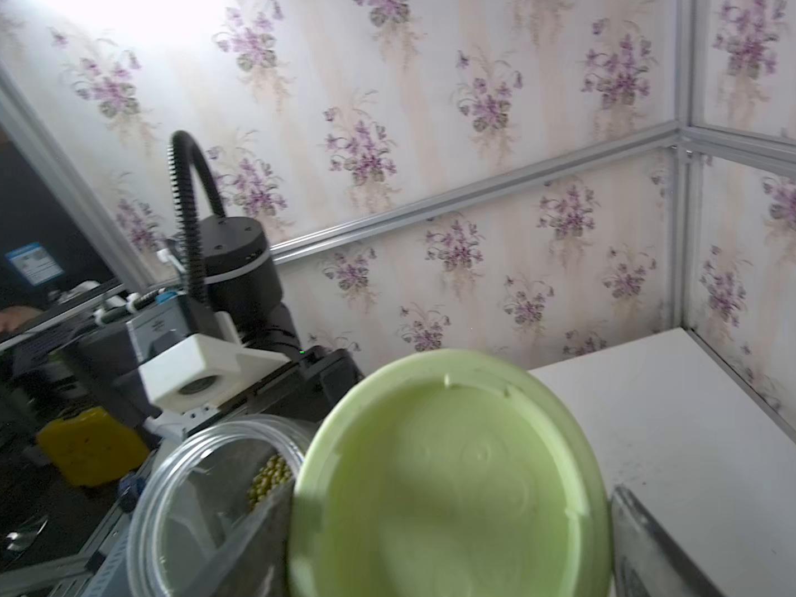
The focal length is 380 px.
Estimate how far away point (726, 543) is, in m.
0.48
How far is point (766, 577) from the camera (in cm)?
44.5
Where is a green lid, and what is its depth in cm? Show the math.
Location: (451, 518)
Opposite edges: (295, 490), (604, 490)
Apparent span = 604 - 295 = 309 px
Physical span: about 7.0 cm
Distance from the camera = focal length * physical span / apparent span = 380 * 7.0 / 309 = 8.6 cm
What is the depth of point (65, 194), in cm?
61.7
